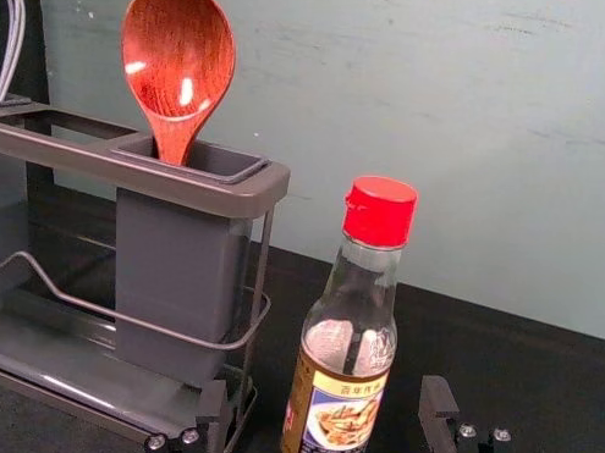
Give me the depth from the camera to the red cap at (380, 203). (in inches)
7.7 in
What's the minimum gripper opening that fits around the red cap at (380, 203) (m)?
0.028 m
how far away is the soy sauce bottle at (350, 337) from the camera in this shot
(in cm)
21.9 cm
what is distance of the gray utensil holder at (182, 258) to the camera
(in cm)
22.8 cm
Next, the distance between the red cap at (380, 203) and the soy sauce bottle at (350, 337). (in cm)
6.6 cm
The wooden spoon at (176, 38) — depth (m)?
0.246 m
